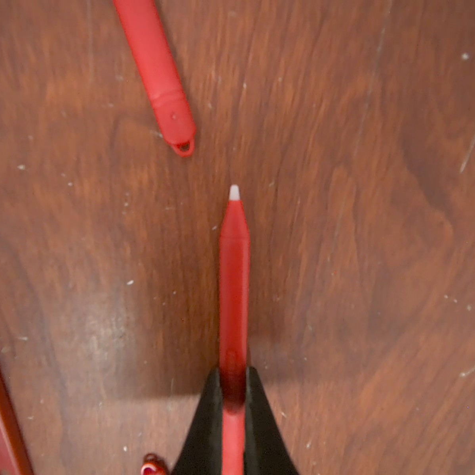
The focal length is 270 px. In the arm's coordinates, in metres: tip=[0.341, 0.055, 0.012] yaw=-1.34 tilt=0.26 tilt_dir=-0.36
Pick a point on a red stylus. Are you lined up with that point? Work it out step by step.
Red stylus: at (169, 90)
Where the gripper would land: (237, 384)
Gap right in the picture ≈ -0.019 m
Gap up in the picture ≈ 0.089 m
Picture right, in the arm's axes = (cos(yaw), sin(yaw)) = (cos(-1.34), sin(-1.34)) = (0.229, -0.973)
Picture up, in the arm's axes = (-sin(yaw), cos(yaw)) = (0.973, 0.229)
Move = gap right × picture right + gap up × picture up = -0.019 × (0.229, -0.973) + 0.089 × (0.973, 0.229) = (0.082, 0.039) m
Target = tip + move = (0.341, 0.055) + (0.082, 0.039) = (0.423, 0.094) m
Distance to move = √(0.082² + 0.039²) = 0.091 m
Lined up (within 0.02 m)? 0.091 ≥ 0.02, so no
